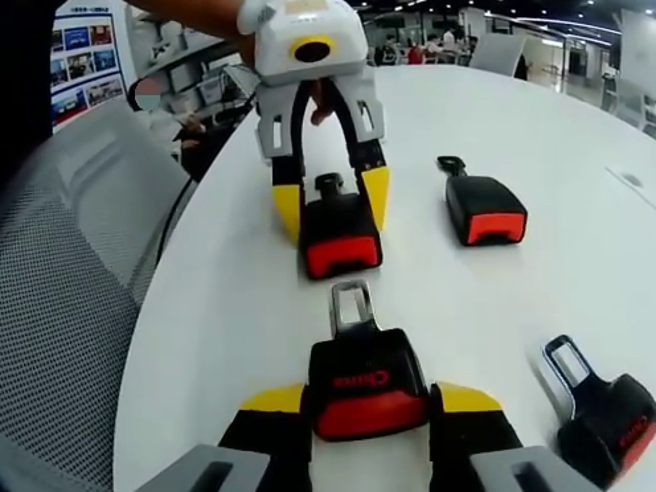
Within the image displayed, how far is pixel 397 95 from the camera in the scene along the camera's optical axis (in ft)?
2.101

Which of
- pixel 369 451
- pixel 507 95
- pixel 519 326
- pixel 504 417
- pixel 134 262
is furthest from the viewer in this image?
pixel 507 95

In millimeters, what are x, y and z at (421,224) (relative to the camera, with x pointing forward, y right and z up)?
(220, 76, 19)

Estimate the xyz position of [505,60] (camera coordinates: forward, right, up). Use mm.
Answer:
(991, 870, 994)

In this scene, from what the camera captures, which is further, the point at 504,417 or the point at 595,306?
the point at 595,306

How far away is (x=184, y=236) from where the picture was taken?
283 millimetres

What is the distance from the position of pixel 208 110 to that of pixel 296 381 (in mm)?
2632

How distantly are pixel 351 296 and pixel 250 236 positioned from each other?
128 mm

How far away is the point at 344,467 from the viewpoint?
98 mm

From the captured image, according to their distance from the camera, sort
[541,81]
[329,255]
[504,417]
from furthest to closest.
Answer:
[541,81]
[329,255]
[504,417]

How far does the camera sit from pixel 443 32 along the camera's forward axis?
3.939m

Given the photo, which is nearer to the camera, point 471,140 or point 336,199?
point 336,199

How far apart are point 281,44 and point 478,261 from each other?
196 millimetres

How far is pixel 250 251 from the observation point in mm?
233

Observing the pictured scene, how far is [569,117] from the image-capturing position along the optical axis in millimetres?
457

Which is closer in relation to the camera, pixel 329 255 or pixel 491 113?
pixel 329 255

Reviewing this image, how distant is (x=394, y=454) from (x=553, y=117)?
28.65 inches

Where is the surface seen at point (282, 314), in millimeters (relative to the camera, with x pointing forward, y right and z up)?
(175, -30, -43)

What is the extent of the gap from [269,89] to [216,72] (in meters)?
2.765

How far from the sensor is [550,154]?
300mm

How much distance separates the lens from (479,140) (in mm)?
349

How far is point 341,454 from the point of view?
10.3 centimetres

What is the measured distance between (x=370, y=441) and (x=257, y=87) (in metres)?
0.244
